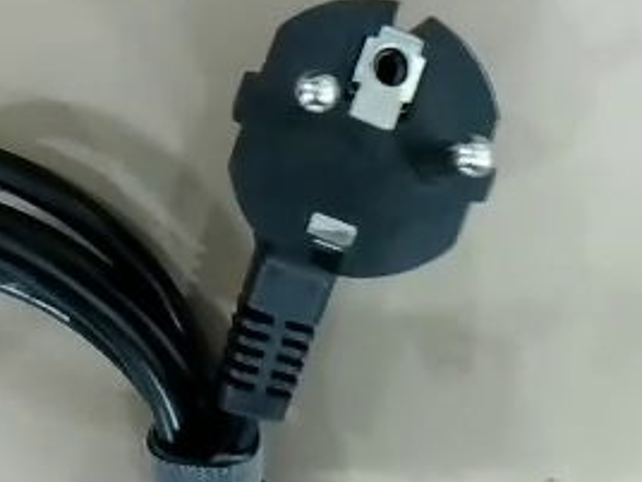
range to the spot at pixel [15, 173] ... 0.140 m.
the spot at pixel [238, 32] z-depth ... 0.139 m.
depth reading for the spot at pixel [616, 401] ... 0.164 m.
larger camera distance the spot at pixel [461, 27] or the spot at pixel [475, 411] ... The spot at pixel [475, 411].
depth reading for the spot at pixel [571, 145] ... 0.146 m.
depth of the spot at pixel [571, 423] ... 0.166 m.
